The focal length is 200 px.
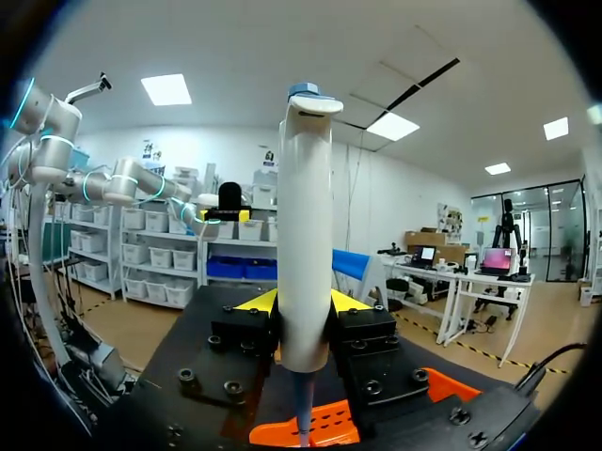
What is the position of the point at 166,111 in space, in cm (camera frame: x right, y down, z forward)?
(-195.5, -154.5, 198.8)

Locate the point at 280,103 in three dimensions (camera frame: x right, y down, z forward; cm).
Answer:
(-30.2, -145.0, 215.8)

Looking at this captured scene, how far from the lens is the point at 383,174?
11.046ft

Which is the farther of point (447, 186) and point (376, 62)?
point (447, 186)

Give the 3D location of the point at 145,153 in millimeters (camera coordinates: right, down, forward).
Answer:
(-2480, -1037, 2212)

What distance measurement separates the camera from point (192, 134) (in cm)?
245.8

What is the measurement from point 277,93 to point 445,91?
191.6cm

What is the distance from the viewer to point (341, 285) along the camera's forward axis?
2.954 metres

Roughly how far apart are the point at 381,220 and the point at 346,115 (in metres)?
1.858

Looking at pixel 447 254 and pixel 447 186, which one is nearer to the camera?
pixel 447 254

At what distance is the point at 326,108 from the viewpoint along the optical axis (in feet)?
0.216

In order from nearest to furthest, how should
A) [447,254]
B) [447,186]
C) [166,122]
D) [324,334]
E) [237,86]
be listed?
1. [324,334]
2. [237,86]
3. [166,122]
4. [447,254]
5. [447,186]

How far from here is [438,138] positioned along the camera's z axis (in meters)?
2.432

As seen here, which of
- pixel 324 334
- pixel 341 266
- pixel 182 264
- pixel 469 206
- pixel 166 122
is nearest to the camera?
pixel 324 334

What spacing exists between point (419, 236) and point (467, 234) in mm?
2741

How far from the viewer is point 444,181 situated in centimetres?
397.8

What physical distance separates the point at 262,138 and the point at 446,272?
9.619ft

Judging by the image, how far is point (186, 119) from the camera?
7.535ft

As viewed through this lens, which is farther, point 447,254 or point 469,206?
point 469,206

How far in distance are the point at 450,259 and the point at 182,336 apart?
12.020ft

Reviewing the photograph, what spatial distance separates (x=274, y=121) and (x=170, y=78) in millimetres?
1603

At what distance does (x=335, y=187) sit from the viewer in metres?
3.045

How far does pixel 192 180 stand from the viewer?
6.757ft
